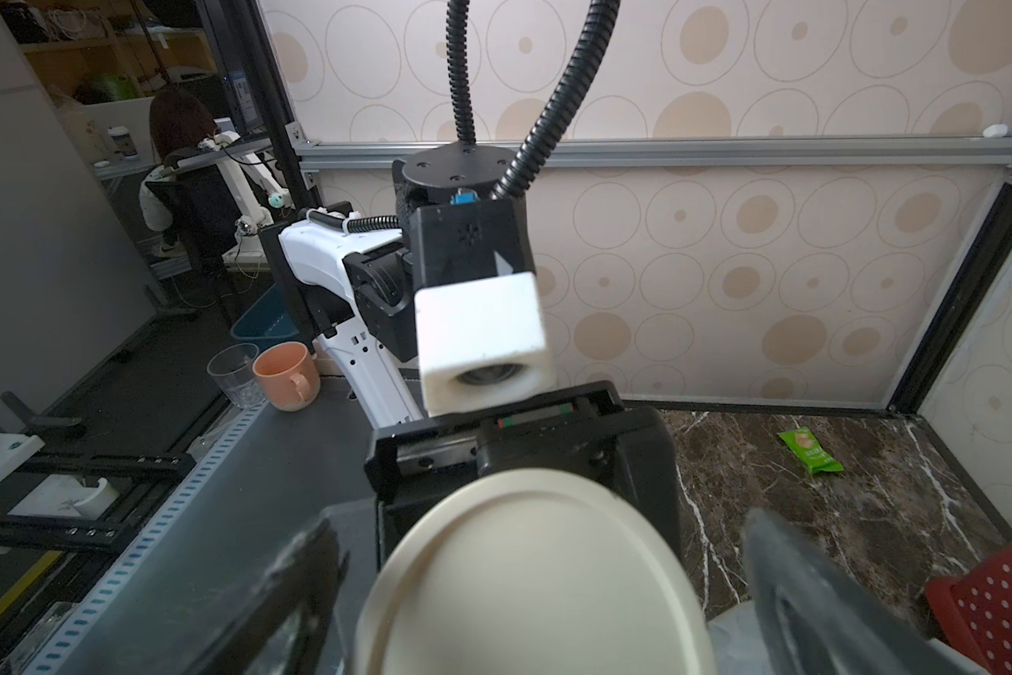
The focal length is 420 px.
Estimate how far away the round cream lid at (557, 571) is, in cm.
9.0
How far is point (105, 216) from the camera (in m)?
2.139
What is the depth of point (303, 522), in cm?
61.6
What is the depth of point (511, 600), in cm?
9.2
